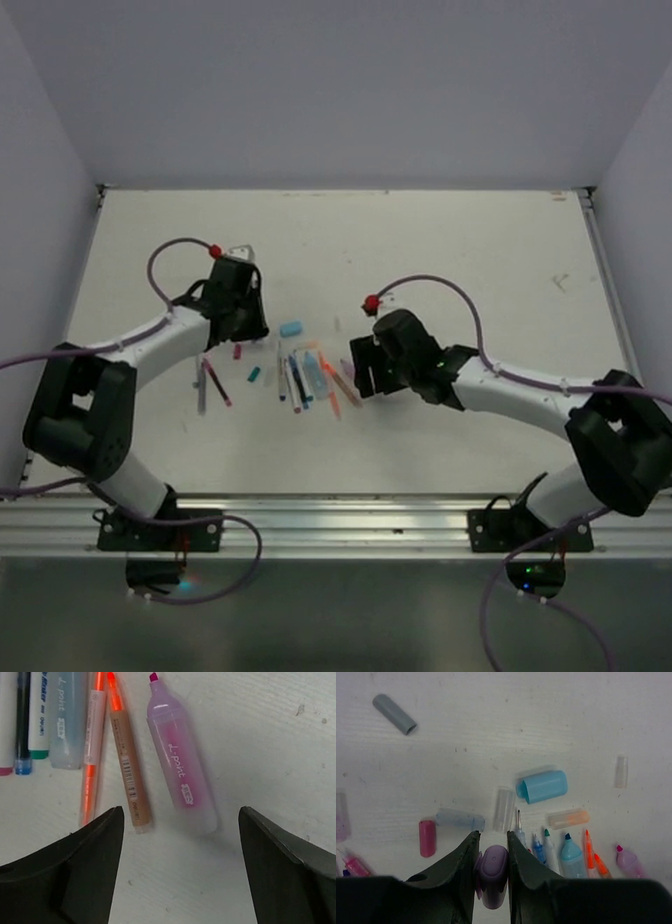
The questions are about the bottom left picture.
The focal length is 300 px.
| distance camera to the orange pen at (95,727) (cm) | 20 |
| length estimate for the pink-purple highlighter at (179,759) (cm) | 11 |
